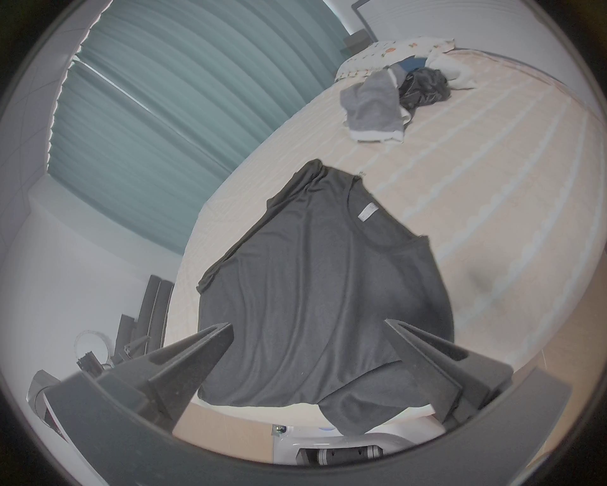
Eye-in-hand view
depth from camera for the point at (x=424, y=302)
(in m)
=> 0.154 metres
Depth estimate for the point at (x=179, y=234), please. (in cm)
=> 192.1 centimetres
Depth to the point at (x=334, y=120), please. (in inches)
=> 20.3 inches
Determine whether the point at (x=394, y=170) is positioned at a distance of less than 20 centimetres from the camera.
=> no
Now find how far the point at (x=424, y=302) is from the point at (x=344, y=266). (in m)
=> 0.120 metres
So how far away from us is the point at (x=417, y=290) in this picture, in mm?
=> 165 millimetres
